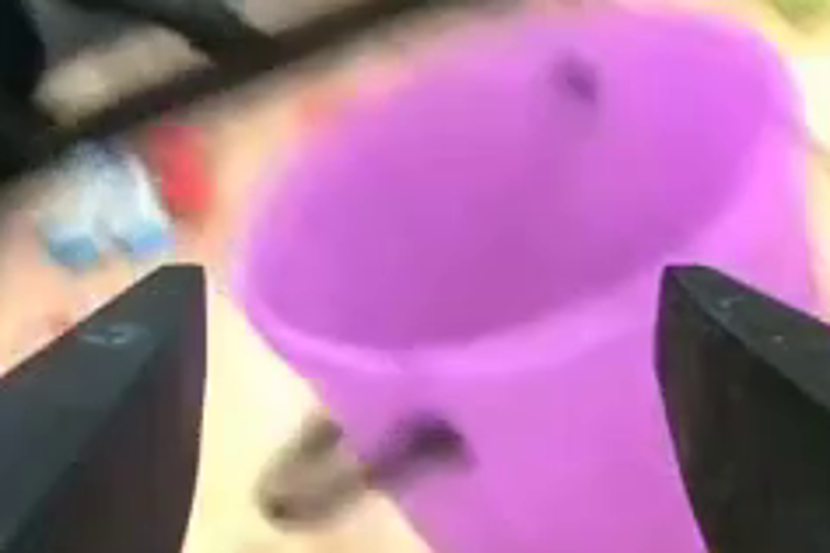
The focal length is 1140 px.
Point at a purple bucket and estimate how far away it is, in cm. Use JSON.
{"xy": [579, 159], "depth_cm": 42.1}
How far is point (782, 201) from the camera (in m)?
0.275
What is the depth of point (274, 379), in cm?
50.4
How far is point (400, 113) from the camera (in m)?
0.413
